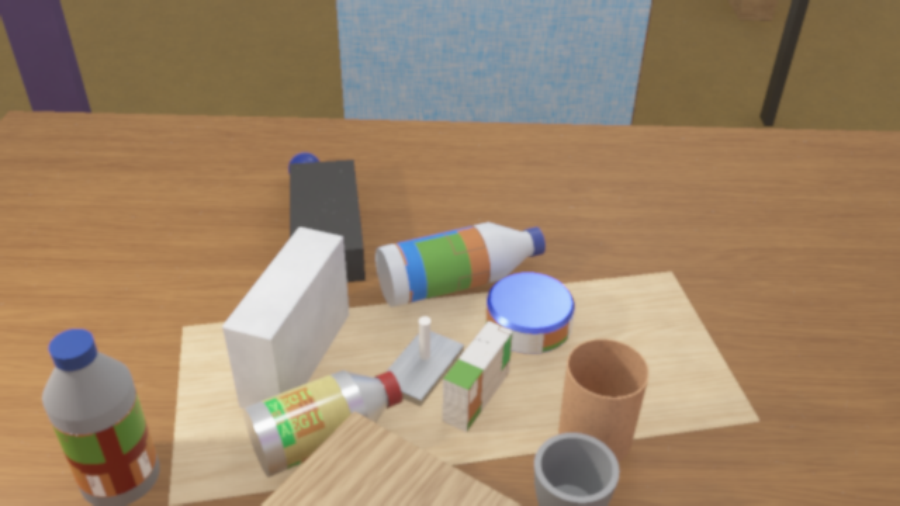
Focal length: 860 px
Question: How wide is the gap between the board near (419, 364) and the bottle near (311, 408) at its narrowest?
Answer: 1.2 cm

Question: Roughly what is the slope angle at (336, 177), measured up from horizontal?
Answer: 0°

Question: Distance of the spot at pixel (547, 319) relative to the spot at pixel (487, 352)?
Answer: 8.9 cm

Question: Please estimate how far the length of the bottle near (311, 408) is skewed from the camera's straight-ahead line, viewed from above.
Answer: 60°

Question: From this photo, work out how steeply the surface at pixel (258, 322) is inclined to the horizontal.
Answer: 0°

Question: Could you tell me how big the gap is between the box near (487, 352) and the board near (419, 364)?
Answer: 2.5 cm

